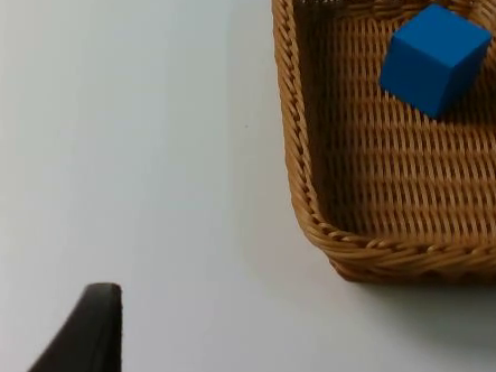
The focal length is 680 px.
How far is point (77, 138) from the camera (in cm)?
52.6
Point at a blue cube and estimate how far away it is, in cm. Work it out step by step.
Location: (437, 52)
Edges: (408, 102), (457, 15)
Size in pixels = √((457 − 408)² + (102 − 15)²) = 100 px
True size ≈ 7.0 cm
Distance from the camera = focal length × true size / size in pixels = 680 × 7.0 / 100 = 47.6 cm
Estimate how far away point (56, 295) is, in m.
0.441
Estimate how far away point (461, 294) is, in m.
0.429
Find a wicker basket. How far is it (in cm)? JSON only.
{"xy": [400, 192], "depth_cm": 46.8}
